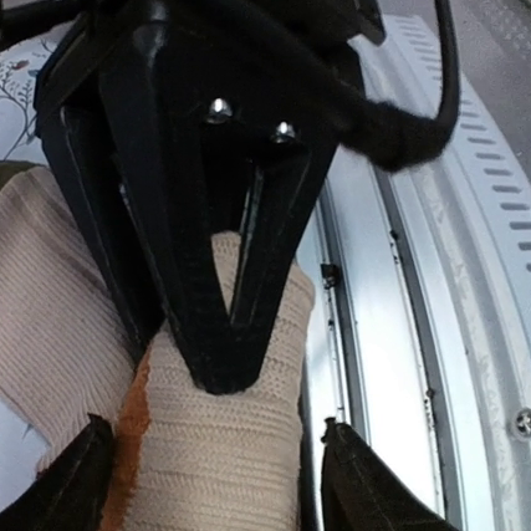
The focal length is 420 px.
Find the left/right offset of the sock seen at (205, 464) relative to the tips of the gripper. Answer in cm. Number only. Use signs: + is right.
-0.3
